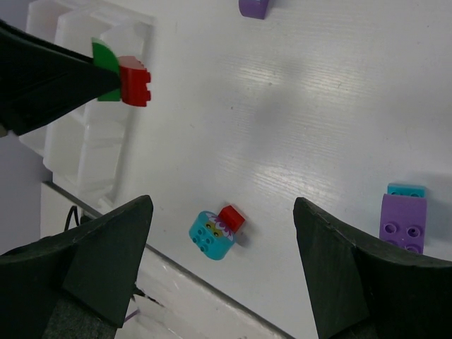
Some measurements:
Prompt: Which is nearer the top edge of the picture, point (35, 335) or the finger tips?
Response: The finger tips are nearer the top of the picture than point (35, 335).

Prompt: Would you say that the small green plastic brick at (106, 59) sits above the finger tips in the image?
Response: Yes.

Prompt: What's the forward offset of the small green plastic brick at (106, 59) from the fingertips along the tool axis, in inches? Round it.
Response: About 5 in along the axis.

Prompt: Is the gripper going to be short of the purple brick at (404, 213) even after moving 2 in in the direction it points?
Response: No.

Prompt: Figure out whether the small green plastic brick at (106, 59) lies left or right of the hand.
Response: For the small green plastic brick at (106, 59), it's left.

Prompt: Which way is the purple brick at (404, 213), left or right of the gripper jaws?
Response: From what I can see, right.

